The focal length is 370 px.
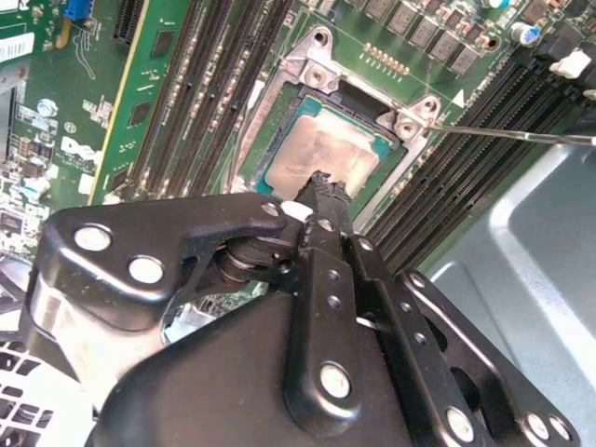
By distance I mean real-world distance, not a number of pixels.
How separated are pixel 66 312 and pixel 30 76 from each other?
14.2cm

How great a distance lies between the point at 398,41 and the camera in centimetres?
14.7

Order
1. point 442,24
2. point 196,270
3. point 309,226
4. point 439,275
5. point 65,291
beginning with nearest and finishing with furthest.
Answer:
point 65,291 → point 196,270 → point 309,226 → point 442,24 → point 439,275

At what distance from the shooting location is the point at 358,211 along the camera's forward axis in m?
0.194

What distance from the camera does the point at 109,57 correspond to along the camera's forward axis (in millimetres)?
152

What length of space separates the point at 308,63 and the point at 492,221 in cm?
12.2

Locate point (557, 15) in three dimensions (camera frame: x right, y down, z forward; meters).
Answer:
(0.100, -0.079, 0.141)

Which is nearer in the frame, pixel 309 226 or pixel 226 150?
pixel 309 226

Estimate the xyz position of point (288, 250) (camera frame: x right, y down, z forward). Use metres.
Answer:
(-0.002, 0.009, 0.109)

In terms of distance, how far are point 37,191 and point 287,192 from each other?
4.86 inches

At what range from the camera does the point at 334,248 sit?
0.111m

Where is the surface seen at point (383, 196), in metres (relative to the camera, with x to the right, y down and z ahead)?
(0.044, -0.013, 0.189)

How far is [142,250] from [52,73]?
0.132 m

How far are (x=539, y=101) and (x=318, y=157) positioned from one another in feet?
0.323

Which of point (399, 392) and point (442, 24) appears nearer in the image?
point (399, 392)

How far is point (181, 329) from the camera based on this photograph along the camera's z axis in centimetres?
24.6

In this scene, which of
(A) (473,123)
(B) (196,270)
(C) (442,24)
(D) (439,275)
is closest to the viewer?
(B) (196,270)

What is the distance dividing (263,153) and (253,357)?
123 mm

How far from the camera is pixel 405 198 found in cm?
18.6

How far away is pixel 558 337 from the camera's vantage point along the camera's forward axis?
138 millimetres

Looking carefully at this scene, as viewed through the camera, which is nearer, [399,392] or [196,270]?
[399,392]

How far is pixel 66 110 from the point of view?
0.165m

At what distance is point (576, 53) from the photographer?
13.5cm
